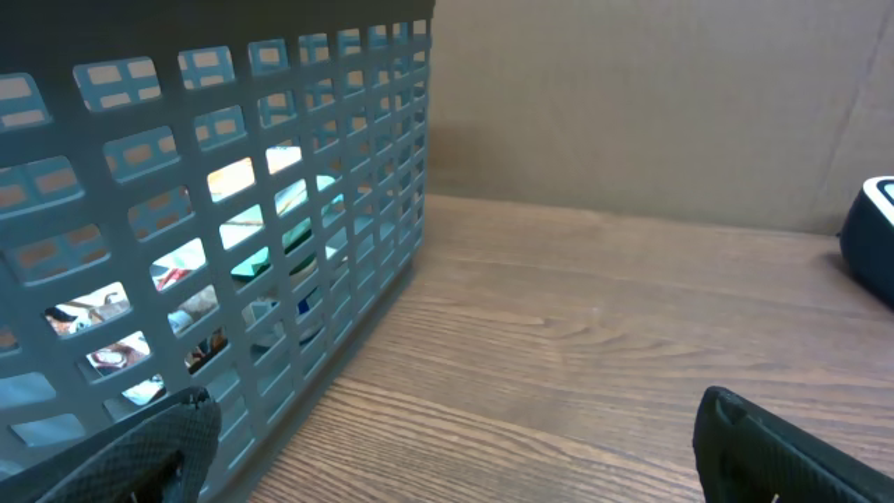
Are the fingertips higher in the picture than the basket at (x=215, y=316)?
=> no
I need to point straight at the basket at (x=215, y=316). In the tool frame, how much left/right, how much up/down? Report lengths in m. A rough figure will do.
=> left: 0.11 and down: 0.05
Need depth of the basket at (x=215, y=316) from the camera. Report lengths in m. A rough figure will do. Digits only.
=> 0.21
